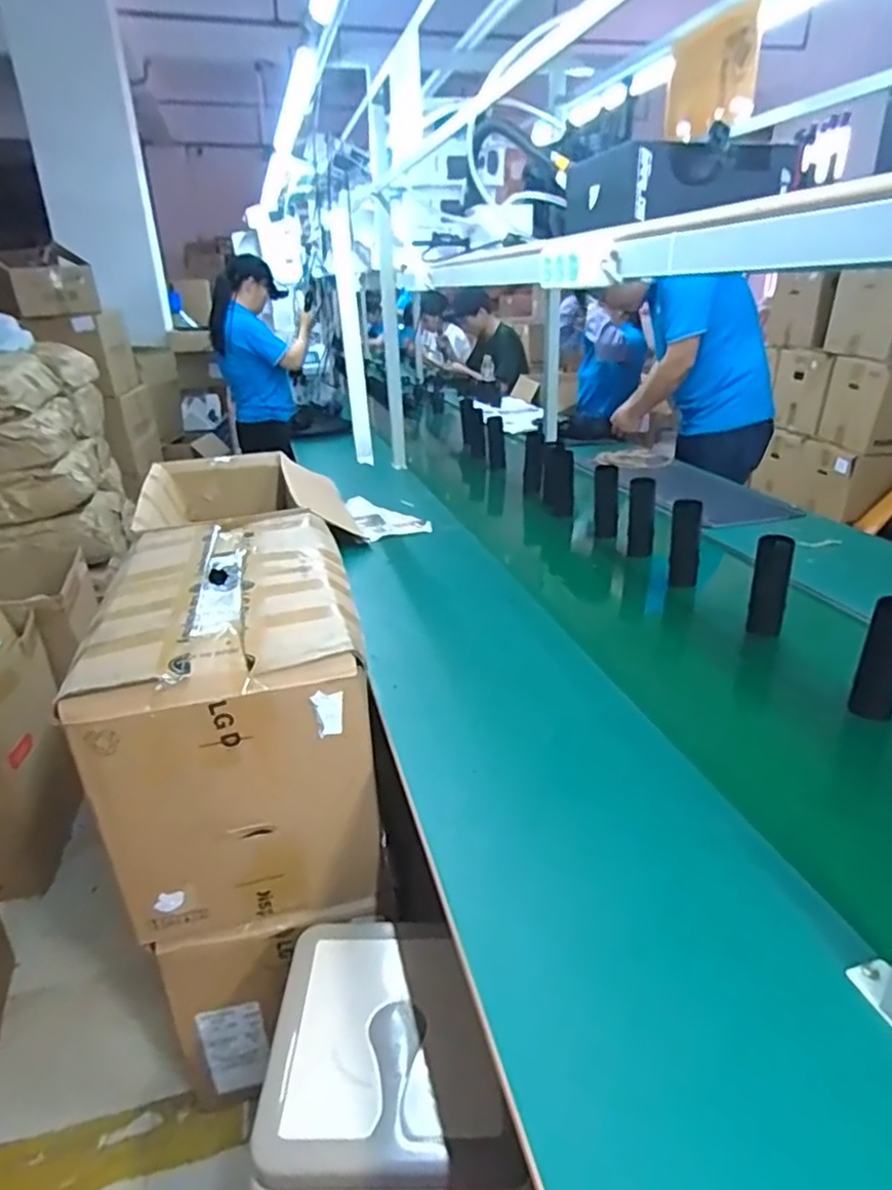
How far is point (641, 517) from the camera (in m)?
1.520
